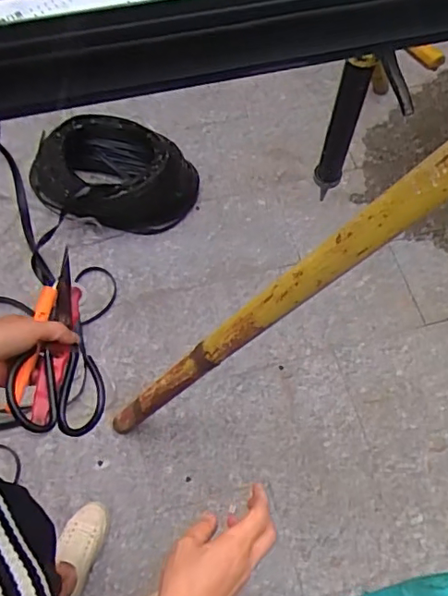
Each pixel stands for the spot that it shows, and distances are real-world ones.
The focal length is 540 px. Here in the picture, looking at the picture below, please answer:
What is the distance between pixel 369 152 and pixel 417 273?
1.552ft

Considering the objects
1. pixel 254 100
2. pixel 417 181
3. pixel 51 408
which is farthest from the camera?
pixel 254 100

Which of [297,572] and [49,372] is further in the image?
[297,572]

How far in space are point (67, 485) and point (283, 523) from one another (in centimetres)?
57.1

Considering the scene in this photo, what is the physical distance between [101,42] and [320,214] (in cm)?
132.2

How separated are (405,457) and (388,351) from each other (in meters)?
0.301

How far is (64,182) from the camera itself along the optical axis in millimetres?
1696

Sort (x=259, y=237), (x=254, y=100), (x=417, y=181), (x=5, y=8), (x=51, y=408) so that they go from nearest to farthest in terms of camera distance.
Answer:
(x=5, y=8) < (x=51, y=408) < (x=417, y=181) < (x=259, y=237) < (x=254, y=100)

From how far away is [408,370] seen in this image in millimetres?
1549

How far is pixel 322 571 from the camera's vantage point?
1330 millimetres

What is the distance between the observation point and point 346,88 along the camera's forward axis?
0.939 m

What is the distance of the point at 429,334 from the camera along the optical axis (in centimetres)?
160.3

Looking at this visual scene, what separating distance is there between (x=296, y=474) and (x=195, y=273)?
2.171 ft

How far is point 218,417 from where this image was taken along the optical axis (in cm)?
149.5

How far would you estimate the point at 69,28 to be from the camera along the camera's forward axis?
45.7 centimetres

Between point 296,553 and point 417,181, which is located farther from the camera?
point 296,553

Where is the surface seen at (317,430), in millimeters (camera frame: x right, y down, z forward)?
(257, 364, 1477)

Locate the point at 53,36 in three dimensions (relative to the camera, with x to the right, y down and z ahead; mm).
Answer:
(-144, -220, 460)

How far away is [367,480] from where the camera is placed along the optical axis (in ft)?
4.668

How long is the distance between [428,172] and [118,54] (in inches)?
14.87

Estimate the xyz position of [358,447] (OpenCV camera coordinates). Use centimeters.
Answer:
(36.7, 40.7, 145.7)

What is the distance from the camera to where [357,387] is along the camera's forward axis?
1519 millimetres

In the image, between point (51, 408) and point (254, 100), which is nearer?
point (51, 408)
